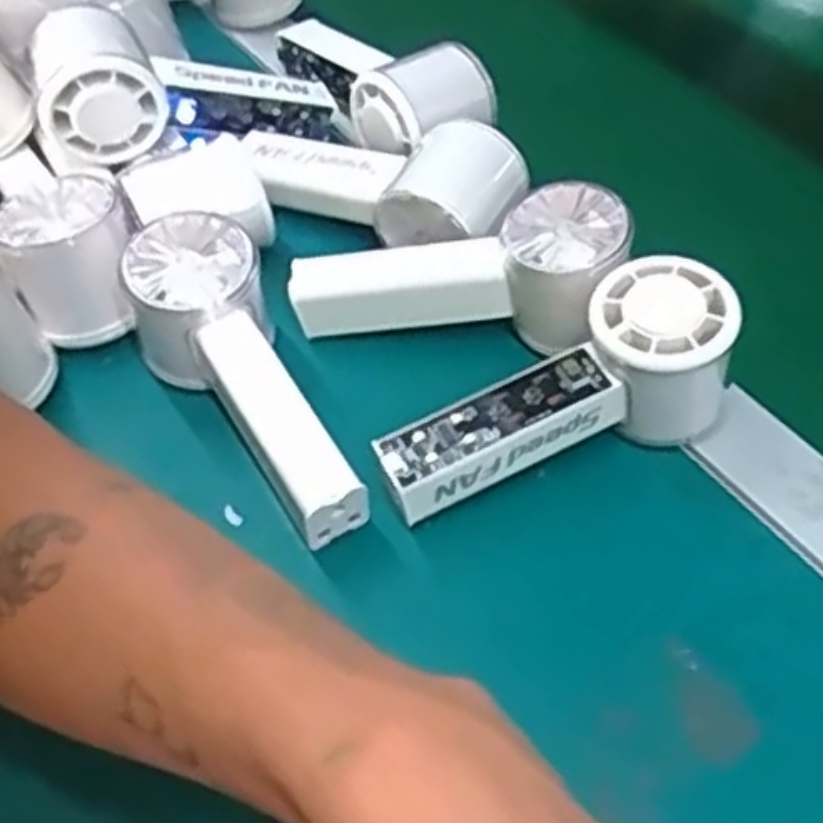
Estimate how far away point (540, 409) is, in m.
0.380
